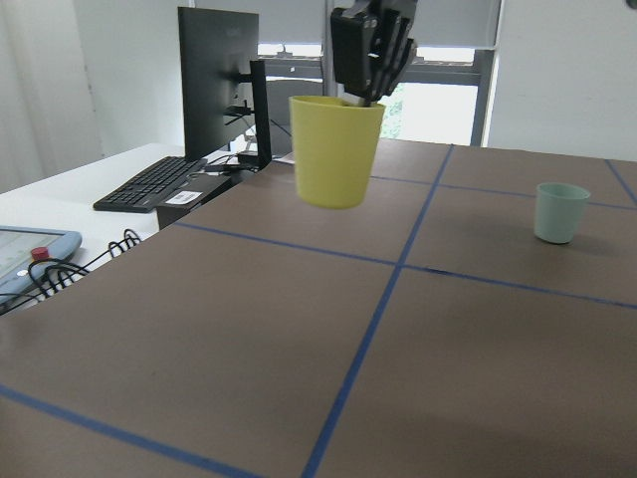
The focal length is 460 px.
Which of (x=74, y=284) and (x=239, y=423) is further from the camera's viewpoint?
(x=74, y=284)

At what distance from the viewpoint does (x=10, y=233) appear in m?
0.928

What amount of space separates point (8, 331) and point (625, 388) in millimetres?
660

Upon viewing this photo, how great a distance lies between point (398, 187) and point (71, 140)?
6.042 feet

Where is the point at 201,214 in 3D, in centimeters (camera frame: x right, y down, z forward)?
(-21.1, -4.7, 83.4)

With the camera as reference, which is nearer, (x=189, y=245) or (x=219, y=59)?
(x=189, y=245)

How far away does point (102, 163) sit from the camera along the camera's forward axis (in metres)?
1.427

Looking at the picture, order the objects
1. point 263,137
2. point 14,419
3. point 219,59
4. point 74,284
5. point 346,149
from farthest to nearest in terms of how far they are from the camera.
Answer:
point 263,137 → point 219,59 → point 74,284 → point 14,419 → point 346,149

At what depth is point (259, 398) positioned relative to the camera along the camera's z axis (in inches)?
17.22

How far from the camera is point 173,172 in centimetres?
131.0

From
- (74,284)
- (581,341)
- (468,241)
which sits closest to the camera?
(581,341)

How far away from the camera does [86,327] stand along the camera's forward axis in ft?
1.742

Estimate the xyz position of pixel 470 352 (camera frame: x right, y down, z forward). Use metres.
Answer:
(0.165, 0.121, 0.504)

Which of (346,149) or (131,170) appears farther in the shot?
(131,170)

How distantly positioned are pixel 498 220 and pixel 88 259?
76.2 cm

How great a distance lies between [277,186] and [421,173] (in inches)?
13.38

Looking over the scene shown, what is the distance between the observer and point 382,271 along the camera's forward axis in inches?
26.04

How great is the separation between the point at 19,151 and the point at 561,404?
96.98 inches

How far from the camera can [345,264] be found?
678 mm

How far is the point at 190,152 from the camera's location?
100.3 cm

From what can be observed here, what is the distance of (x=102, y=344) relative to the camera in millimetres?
504

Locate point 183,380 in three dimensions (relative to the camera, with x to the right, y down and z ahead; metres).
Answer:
(-0.134, 0.139, 0.457)

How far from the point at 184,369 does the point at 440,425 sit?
0.254 metres
